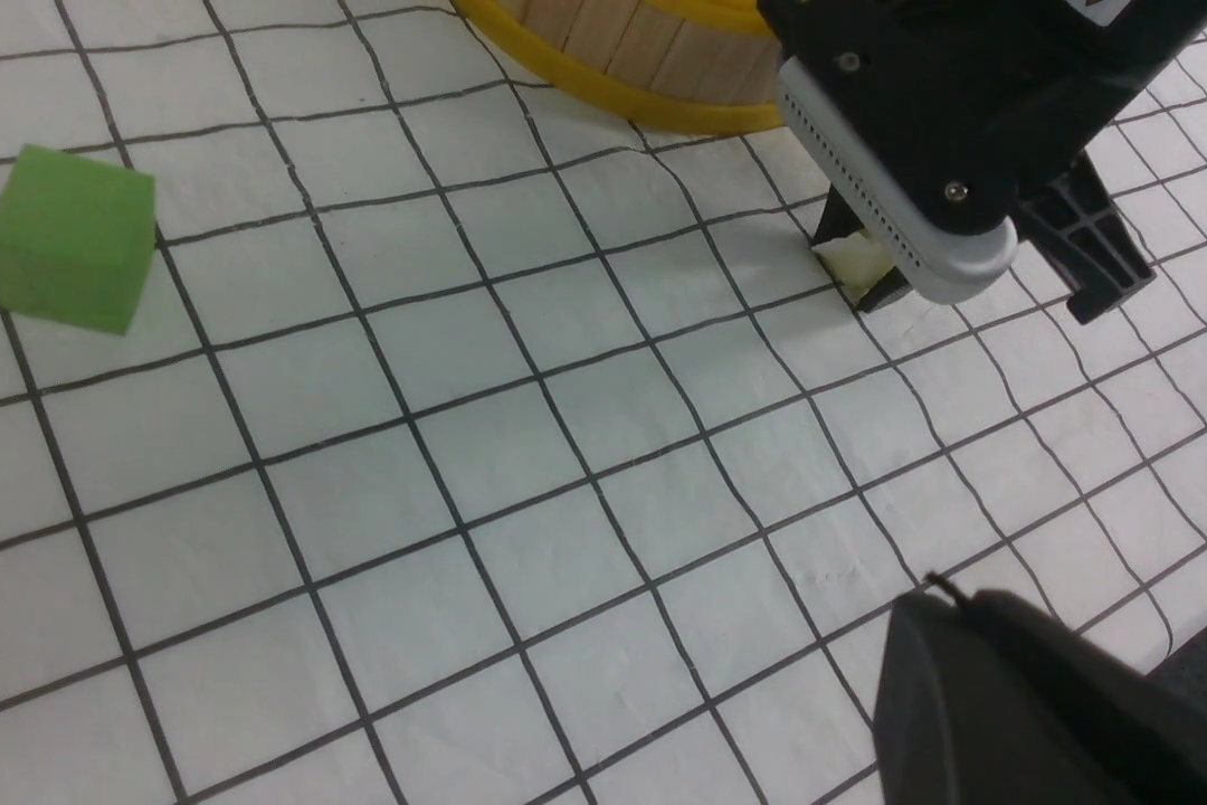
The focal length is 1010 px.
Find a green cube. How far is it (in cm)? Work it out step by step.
Pixel: (70, 225)
Edge pixels: (49, 319), (89, 160)
Size in the image = √((89 - 49)² + (319 - 160)²) = 164 px
True size ≈ 4.7 cm
Depth = focal length × true size / size in the image = 1010 × 4.7 / 164 = 28.9 cm
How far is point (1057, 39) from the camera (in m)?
0.266
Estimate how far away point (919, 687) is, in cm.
10.1
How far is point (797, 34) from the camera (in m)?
0.289
